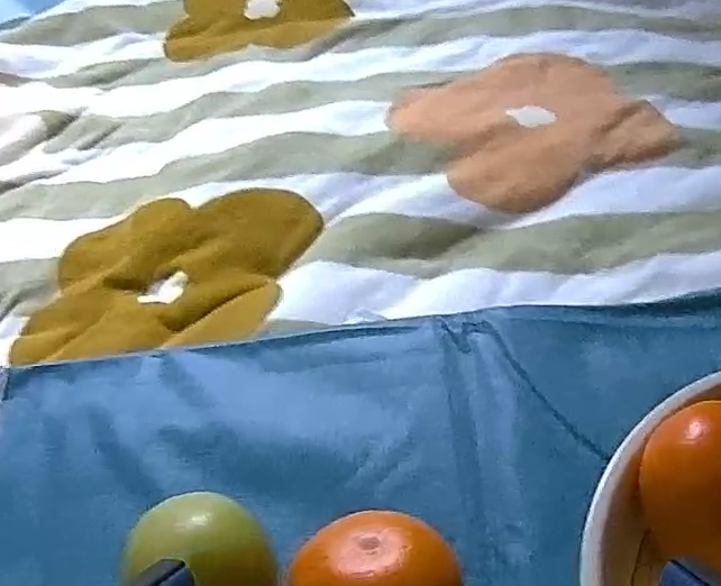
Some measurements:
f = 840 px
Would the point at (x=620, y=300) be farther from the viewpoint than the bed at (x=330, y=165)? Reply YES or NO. NO
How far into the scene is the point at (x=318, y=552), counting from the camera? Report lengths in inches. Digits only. 10.3
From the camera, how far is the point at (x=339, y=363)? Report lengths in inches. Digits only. 14.9
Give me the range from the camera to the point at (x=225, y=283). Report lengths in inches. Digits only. 28.4
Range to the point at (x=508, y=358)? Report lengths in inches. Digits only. 14.4
